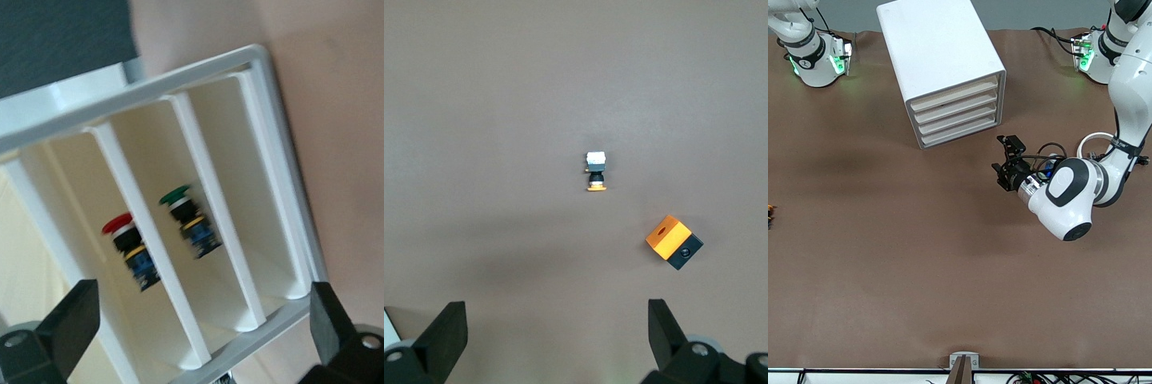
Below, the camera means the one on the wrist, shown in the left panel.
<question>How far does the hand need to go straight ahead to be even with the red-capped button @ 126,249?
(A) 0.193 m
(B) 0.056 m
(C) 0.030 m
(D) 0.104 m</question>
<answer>A</answer>
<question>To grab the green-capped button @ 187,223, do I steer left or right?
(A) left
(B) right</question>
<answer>A</answer>
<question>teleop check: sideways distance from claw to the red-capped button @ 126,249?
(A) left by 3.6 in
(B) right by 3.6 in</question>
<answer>A</answer>
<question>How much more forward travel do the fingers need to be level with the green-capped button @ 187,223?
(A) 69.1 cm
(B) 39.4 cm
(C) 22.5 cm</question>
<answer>C</answer>
